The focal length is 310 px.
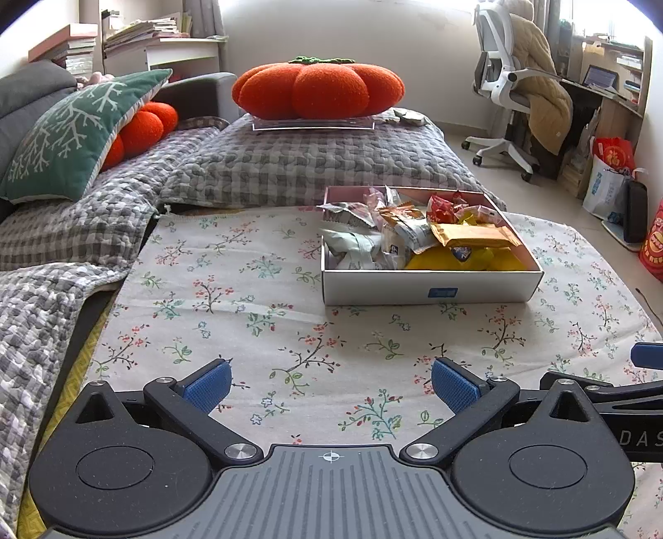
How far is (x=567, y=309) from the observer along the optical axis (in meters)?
0.311

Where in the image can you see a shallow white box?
(427, 288)

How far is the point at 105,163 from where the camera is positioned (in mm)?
462

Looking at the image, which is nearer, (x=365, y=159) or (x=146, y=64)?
(x=365, y=159)

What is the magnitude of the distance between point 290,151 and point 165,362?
36.9 centimetres

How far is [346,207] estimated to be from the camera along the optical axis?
13.96 inches

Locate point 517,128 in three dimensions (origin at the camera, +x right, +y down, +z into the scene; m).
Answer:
(1.157, -0.991, 1.499)

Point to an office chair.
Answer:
(510, 83)

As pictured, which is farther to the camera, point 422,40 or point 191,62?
point 422,40

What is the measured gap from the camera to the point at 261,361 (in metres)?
0.270

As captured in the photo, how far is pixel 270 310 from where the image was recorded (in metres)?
0.313

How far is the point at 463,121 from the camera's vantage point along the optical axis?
201.7cm

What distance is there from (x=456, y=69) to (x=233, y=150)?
7.076 feet

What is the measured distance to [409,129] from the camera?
2.005 feet

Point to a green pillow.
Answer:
(79, 129)

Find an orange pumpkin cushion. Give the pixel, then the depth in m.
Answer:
[317, 89], 0.457 m

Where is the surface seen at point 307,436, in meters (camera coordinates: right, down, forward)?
(-0.019, 0.115, 0.219)

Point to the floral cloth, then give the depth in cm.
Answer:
(232, 299), 32.4 cm

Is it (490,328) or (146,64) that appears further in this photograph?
(146,64)

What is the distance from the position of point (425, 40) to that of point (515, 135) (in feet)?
3.071

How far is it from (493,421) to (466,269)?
10.39 inches

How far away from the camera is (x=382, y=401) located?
9.55 inches

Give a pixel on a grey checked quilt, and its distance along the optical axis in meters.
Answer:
(290, 166), 0.456 meters
